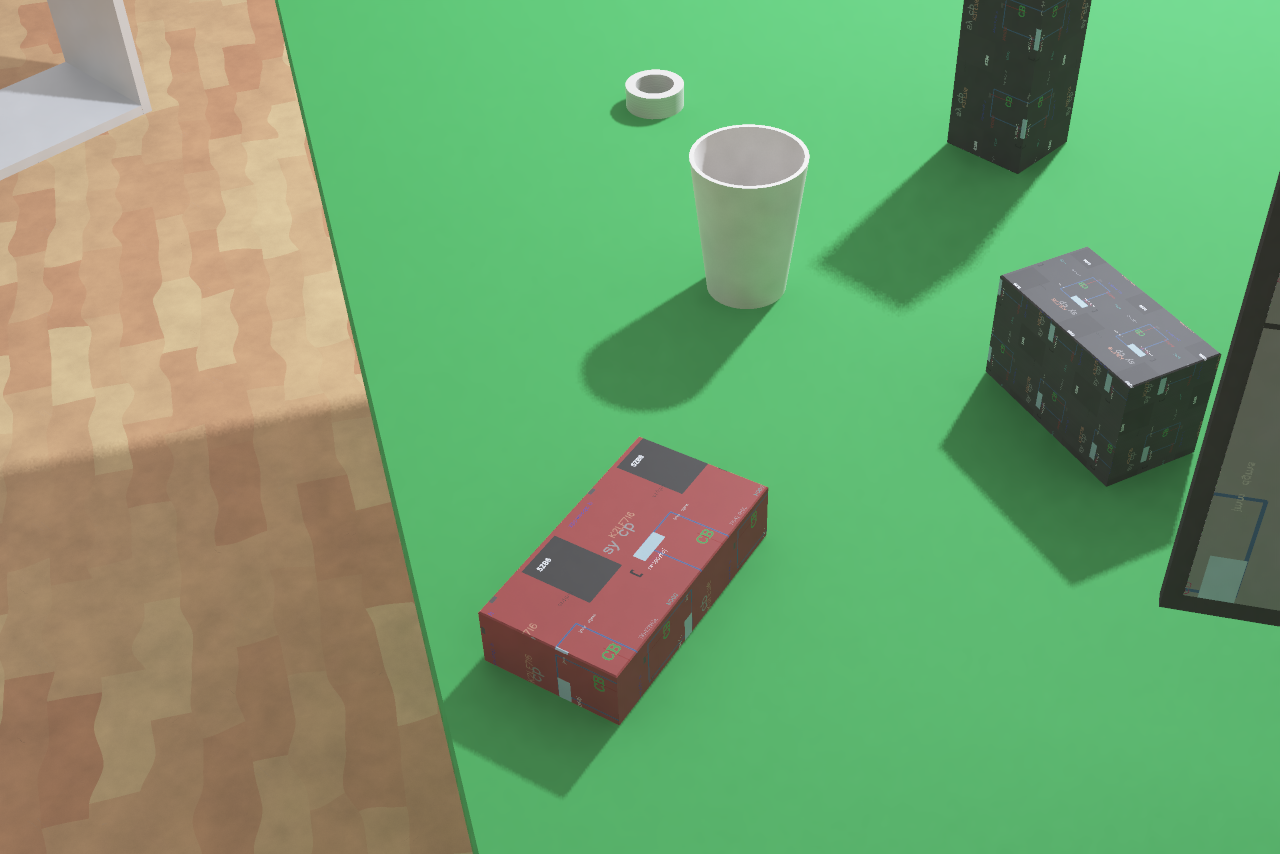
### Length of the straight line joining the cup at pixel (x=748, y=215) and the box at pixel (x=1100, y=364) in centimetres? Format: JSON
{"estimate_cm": 25.0}

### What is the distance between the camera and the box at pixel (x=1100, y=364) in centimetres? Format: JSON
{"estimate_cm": 91.2}

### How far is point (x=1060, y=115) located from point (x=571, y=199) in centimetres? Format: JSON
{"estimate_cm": 38.4}

